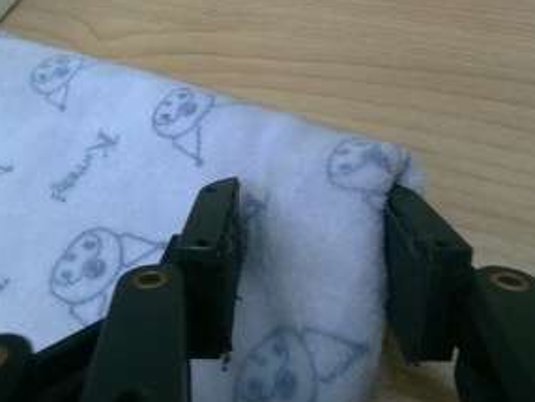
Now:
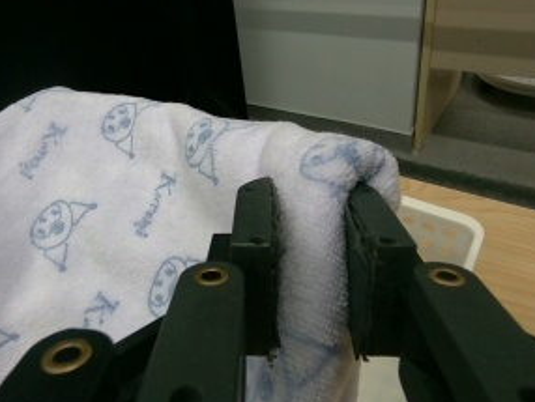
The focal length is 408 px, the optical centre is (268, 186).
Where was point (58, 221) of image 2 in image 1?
moved
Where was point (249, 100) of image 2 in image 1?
out of view
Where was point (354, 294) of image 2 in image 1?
on the gripper
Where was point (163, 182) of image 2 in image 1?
moved
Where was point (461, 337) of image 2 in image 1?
on the gripper
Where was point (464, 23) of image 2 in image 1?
out of view
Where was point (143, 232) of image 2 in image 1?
moved
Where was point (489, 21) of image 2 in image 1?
out of view
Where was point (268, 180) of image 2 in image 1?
moved
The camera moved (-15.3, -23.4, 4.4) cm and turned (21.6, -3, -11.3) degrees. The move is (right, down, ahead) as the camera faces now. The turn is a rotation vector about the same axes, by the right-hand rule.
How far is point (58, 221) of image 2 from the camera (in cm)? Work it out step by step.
Same point in image 1: it moved, so can't triangulate
Depth ≈ 15.0 cm
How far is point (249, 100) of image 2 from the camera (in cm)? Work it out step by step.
Same point in image 1: out of view, so can't triangulate
Depth ≈ 168.0 cm
